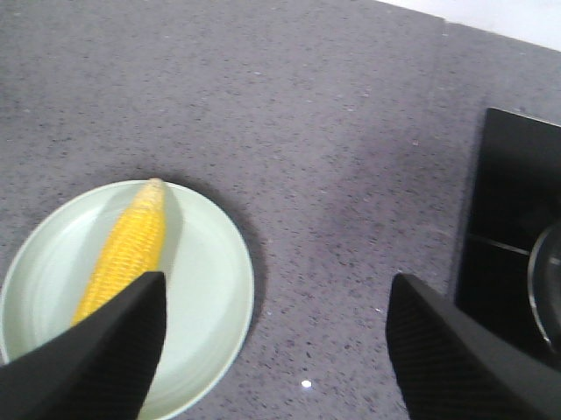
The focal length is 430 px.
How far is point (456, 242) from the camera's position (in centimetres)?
39.8

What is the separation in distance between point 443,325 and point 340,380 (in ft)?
0.921

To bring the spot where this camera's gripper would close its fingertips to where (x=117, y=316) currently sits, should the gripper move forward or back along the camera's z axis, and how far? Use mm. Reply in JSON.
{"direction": "back", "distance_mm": 31}

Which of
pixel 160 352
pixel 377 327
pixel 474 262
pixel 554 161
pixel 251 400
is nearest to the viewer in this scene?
pixel 160 352

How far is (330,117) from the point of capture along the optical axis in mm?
447

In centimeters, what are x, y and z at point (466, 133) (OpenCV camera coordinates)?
(19.2, -6.6, 44.6)

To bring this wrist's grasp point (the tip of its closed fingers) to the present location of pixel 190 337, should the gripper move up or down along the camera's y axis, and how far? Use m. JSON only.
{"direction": "down", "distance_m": 0.083}

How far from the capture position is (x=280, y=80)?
0.464 meters

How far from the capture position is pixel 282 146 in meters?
0.431

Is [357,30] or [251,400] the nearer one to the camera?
[251,400]

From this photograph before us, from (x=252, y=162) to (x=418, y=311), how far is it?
1.096 feet

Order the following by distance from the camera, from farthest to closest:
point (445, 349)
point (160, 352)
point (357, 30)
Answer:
point (357, 30) → point (160, 352) → point (445, 349)

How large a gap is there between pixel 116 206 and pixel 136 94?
13.5 cm

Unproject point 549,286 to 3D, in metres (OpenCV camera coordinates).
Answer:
(0.235, 0.078, 0.379)

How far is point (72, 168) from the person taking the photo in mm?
416

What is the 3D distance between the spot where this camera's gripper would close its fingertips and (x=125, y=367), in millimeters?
44

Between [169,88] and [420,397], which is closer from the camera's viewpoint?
[420,397]

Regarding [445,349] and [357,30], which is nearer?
[445,349]

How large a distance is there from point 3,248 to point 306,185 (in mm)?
277

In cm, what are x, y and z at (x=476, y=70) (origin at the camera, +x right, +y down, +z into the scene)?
(21.7, -14.1, 48.0)

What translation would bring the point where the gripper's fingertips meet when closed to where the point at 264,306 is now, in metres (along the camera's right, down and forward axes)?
(-0.014, 0.063, 0.248)

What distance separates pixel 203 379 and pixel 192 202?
14.6 centimetres

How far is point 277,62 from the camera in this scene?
474 millimetres

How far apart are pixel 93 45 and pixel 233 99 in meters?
0.170

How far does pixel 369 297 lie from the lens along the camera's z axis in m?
0.371

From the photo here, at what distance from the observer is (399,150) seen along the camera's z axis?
43.3 centimetres

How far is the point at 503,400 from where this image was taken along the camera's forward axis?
6.7 centimetres
